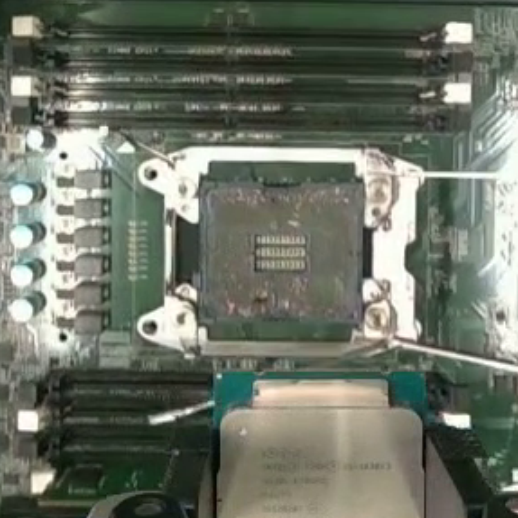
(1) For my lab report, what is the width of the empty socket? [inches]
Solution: 2.3 in
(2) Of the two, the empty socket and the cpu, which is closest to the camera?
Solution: the cpu
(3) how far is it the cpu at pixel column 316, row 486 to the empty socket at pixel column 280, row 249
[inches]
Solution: 4.6 in
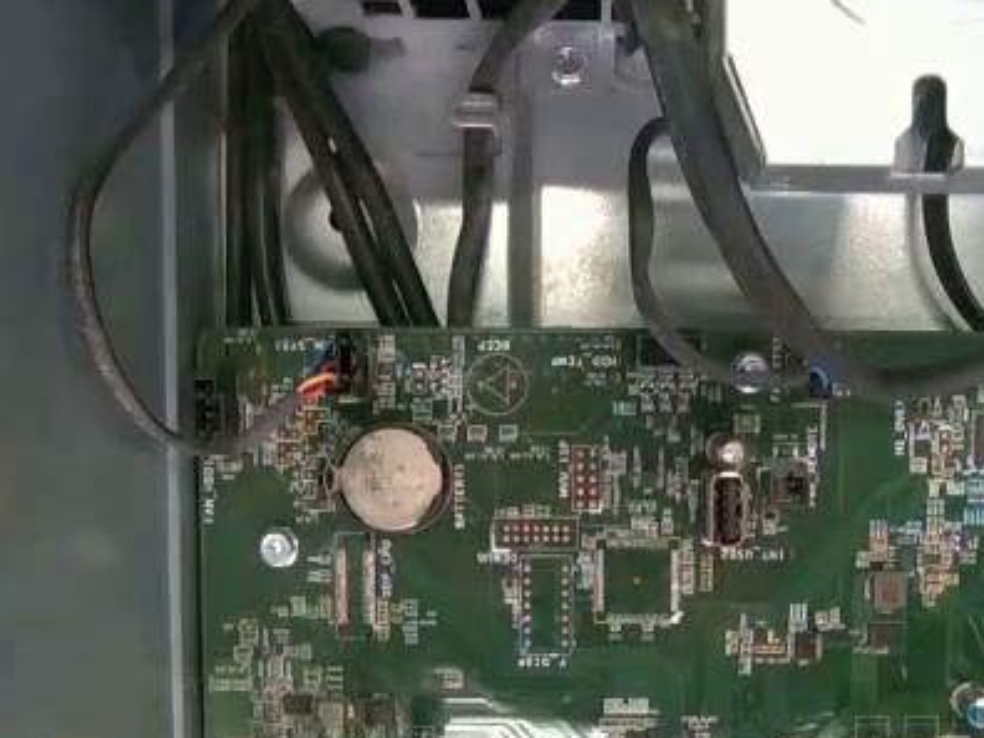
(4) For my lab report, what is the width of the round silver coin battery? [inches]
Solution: 0.9 in
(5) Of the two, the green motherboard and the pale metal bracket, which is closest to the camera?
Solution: the pale metal bracket
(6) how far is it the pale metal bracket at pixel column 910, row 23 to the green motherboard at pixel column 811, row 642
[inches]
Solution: 4.8 in
